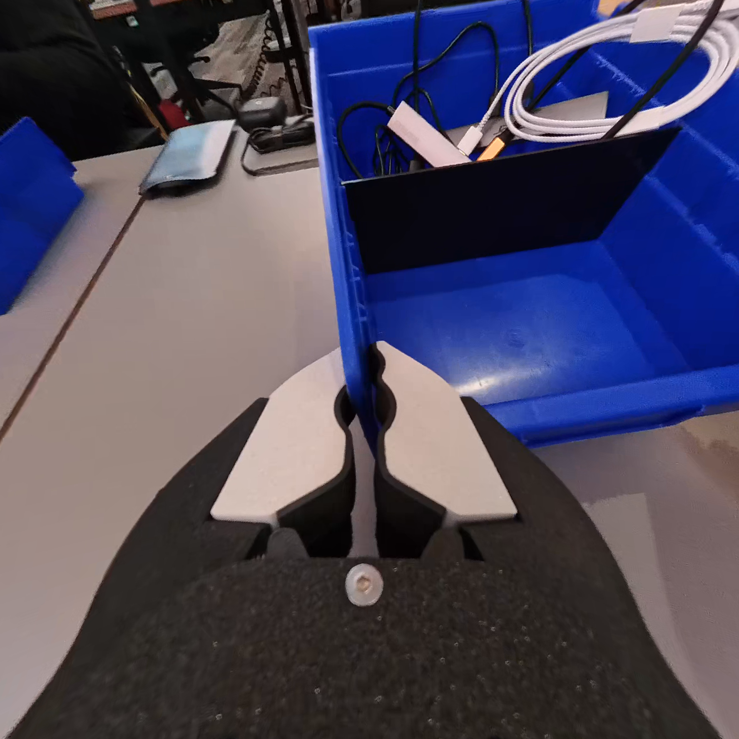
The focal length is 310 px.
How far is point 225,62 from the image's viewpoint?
3.044 metres

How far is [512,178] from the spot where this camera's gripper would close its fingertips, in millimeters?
141

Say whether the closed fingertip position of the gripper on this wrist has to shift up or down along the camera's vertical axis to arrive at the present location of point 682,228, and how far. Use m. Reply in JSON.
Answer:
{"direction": "up", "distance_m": 0.073}

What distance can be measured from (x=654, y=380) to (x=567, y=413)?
0.042m

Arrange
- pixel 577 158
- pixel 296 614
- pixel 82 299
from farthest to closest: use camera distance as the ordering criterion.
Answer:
pixel 82 299
pixel 577 158
pixel 296 614

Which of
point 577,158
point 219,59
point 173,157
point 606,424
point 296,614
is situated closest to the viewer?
point 296,614

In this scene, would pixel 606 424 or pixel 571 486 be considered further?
pixel 571 486

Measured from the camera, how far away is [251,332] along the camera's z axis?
0.926ft

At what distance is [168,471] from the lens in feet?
0.734

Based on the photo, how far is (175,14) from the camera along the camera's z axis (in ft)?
5.350

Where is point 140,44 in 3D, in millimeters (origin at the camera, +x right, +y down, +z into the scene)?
(-1330, -1884, 1800)

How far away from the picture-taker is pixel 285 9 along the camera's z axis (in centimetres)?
173.7

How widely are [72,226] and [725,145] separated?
2.246 ft

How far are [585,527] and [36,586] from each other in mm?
306

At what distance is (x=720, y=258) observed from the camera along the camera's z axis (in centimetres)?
16.5

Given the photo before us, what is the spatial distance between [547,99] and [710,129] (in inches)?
5.47

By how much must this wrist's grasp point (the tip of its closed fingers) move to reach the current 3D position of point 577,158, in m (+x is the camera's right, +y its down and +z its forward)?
(0.122, -0.112, 0.036)

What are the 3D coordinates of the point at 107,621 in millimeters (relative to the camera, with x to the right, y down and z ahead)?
(-41, 39, 48)

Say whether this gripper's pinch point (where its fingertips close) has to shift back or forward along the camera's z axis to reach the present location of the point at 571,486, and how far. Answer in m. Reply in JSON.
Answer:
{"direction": "forward", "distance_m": 0.042}

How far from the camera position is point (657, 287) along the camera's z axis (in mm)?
199

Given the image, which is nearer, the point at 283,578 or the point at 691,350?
the point at 283,578

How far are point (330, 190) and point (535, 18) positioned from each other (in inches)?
9.51

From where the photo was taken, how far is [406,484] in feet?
0.225

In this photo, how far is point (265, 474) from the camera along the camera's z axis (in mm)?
71

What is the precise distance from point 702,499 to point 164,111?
104.86 inches

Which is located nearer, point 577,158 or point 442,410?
point 442,410

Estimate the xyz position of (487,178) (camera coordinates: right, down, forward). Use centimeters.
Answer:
(6.9, -11.2, 18.2)
